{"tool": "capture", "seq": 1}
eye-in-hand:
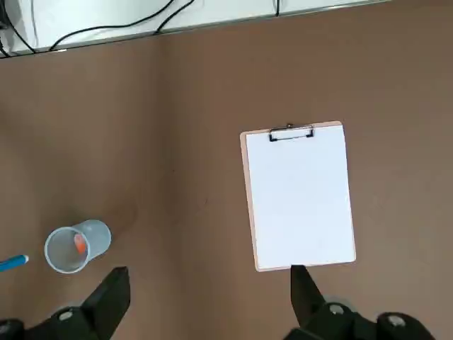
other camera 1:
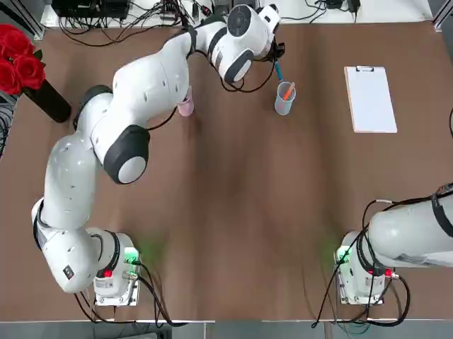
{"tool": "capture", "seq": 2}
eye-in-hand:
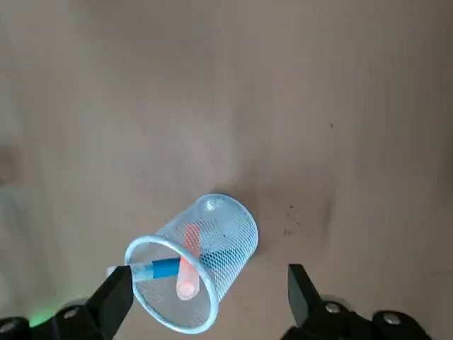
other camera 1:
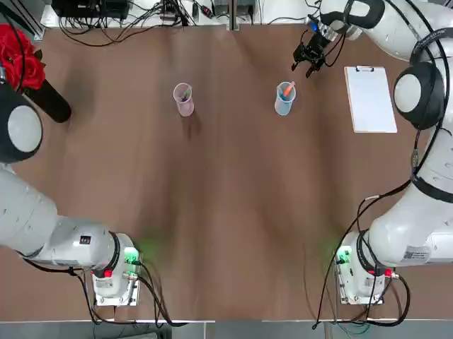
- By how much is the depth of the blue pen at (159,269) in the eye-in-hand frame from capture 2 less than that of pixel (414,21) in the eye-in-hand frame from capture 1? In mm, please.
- 355 mm
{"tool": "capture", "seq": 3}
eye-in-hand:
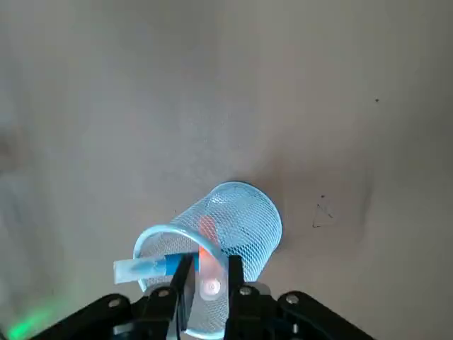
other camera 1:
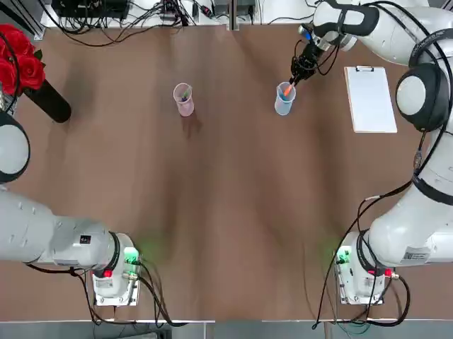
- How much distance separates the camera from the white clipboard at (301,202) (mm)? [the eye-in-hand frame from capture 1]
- 601 mm
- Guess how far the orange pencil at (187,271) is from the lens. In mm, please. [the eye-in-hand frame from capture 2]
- 196 mm
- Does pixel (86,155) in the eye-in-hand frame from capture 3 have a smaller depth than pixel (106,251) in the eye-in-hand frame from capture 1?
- yes
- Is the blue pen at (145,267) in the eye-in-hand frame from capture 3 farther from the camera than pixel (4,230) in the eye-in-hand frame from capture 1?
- no
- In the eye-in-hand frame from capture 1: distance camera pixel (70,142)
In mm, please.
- 618 mm
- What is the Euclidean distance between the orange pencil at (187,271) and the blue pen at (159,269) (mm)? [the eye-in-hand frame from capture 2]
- 47 mm
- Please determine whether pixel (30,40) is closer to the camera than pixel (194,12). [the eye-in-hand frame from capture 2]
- no
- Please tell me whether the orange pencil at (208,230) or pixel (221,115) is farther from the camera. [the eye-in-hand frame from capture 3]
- pixel (221,115)
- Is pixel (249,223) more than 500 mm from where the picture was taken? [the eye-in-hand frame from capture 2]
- no
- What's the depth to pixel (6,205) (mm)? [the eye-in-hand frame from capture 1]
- 625 mm
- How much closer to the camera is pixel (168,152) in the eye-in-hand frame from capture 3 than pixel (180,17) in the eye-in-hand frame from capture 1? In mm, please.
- 325 mm
